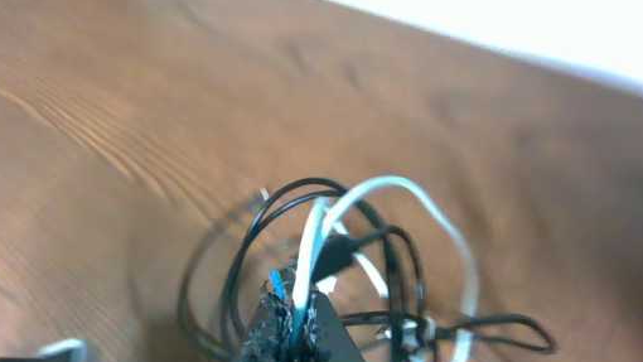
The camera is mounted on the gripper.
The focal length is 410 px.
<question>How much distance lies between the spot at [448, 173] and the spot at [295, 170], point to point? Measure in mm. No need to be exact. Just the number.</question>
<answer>157</answer>
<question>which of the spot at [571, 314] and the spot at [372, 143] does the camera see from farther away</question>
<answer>spot at [372, 143]</answer>
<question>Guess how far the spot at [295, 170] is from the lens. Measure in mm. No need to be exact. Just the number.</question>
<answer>447</answer>
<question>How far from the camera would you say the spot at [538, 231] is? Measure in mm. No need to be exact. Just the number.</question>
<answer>391</answer>
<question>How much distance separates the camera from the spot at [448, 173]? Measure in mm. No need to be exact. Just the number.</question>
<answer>425</answer>
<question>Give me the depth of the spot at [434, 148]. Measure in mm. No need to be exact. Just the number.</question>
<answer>438</answer>
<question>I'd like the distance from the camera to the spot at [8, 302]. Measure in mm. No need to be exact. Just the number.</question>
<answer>426</answer>
